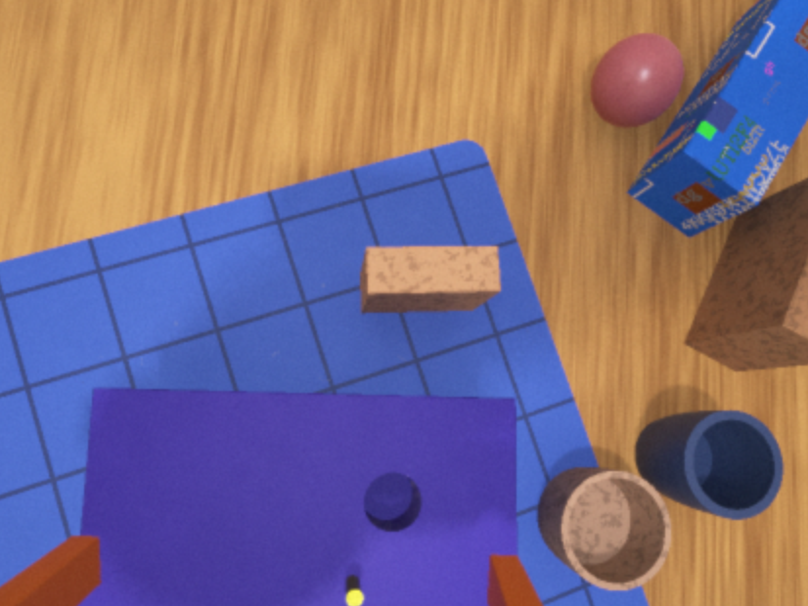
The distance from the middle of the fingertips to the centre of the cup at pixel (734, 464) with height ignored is 18.6 centimetres.
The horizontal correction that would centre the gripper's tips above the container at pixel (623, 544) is 13.7 centimetres.
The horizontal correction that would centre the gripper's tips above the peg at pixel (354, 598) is 2.4 centimetres.
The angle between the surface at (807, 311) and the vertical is 90°.
